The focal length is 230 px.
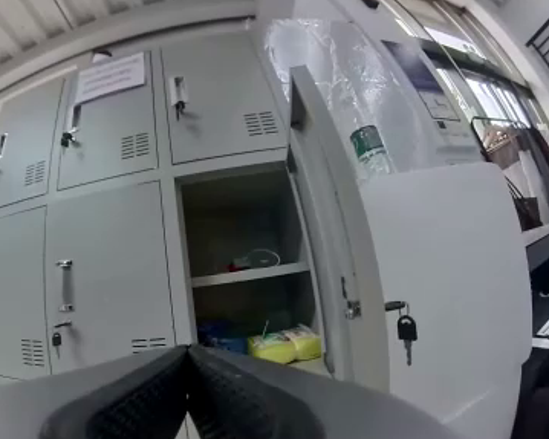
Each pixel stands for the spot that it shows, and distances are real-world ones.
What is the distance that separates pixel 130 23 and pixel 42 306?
162.6 centimetres

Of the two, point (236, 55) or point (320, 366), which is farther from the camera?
point (236, 55)

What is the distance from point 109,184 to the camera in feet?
1.320

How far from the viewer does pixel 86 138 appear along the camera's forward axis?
0.418m

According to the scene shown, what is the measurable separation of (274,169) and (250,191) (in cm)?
12.3

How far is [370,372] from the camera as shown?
0.638 ft

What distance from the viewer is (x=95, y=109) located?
445mm

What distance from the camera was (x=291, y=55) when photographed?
0.622m

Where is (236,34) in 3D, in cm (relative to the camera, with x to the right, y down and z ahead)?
(-7.6, -55.9, 59.8)

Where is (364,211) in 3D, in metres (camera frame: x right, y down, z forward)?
(0.085, -0.007, 0.224)

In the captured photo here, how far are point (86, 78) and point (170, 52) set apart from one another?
264 millimetres

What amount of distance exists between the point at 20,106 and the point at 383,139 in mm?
1034

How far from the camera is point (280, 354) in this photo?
45.2cm

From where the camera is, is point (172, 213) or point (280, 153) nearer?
point (172, 213)

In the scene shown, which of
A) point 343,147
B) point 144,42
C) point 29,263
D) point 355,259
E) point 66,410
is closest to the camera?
point 66,410

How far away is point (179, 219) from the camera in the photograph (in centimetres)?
42.2

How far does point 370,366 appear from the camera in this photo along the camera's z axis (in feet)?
0.641

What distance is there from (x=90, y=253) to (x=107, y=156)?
0.744 ft

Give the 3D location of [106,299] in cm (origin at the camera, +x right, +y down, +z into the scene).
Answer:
(-30.8, 15.5, 34.1)

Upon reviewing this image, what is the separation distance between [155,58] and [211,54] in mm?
163

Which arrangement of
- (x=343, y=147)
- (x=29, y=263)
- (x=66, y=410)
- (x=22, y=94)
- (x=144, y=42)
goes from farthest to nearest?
(x=144, y=42) → (x=22, y=94) → (x=29, y=263) → (x=343, y=147) → (x=66, y=410)

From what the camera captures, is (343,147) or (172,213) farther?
(172,213)

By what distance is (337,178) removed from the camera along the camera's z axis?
0.232 meters
